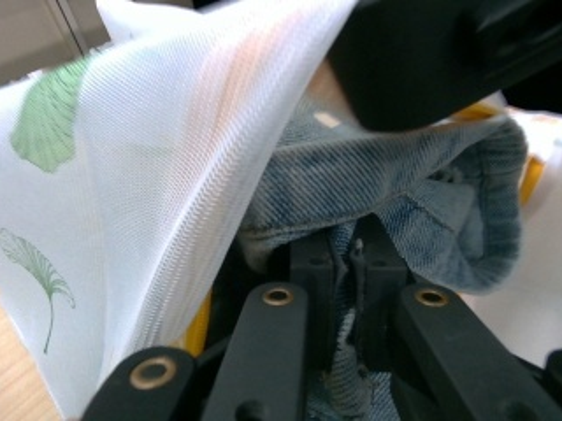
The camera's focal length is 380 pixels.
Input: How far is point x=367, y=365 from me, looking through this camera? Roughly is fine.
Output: Roughly 0.08 m.
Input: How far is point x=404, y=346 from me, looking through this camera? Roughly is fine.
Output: Roughly 0.07 m.
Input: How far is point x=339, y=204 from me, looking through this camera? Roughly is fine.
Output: Roughly 0.09 m.
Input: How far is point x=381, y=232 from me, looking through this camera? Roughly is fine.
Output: Roughly 0.09 m.
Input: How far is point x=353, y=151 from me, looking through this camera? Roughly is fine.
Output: Roughly 0.09 m.
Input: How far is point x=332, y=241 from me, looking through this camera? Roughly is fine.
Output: Roughly 0.09 m.
